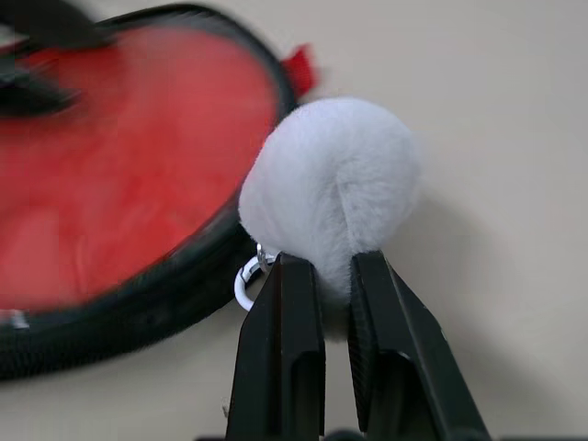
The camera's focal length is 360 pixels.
> For my lab report, what is the width of the fluffy white ball?
3.6 cm
